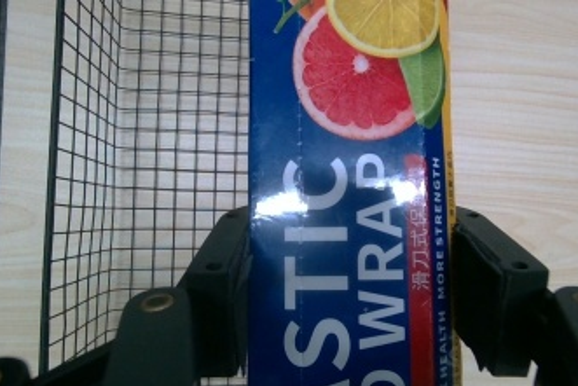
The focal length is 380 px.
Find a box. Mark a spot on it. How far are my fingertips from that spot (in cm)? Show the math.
Where the fingertips would meet: pixel (343, 234), depth: about 11.4 cm
Box: pixel (353, 344), depth: about 8.1 cm
Ahead = object depth - fingertip depth = 8.1 - 11.4 = -3.3 cm
Right of the fingertips: about -0.1 cm
Down from the fingertips: about 2.1 cm
Distance = sqrt(ahead^2 + right^2 + down^2) = sqrt((-3.3)^2 + (-0.1)^2 + 2.1^2) = 3.9 cm
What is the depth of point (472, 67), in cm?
28.2
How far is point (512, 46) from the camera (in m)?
0.287
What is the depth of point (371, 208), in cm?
8.4
